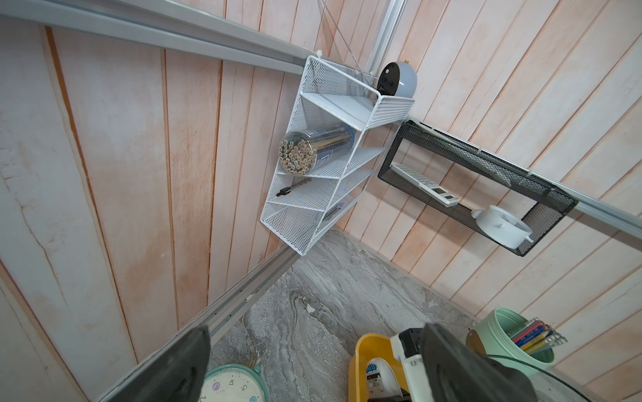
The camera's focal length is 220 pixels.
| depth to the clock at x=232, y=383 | 336 mm. |
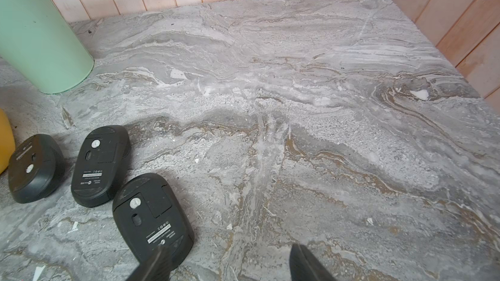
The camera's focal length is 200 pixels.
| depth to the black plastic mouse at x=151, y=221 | 199 mm. |
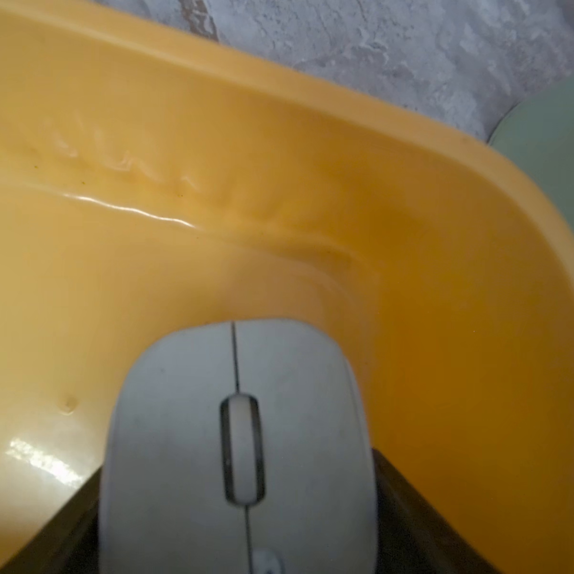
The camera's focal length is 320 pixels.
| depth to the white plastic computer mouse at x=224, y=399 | 71 mm. |
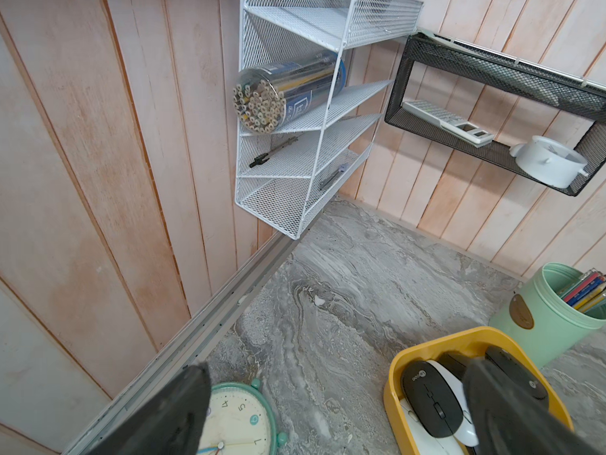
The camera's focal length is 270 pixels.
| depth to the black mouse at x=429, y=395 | 365 mm. |
